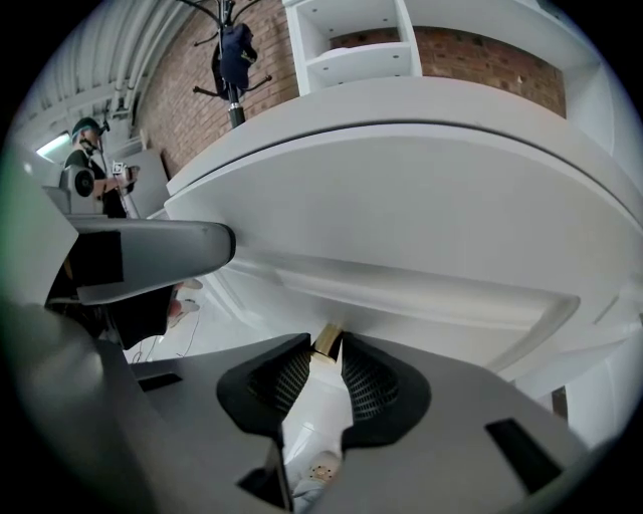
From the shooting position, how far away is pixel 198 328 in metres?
0.783

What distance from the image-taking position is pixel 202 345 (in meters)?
0.691
